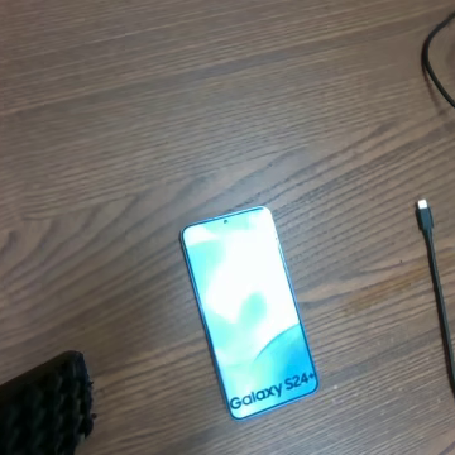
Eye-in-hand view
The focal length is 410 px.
Prompt: whats the distance to the phone seen at (231,248) from the gripper fingers
Response: 242 millimeters

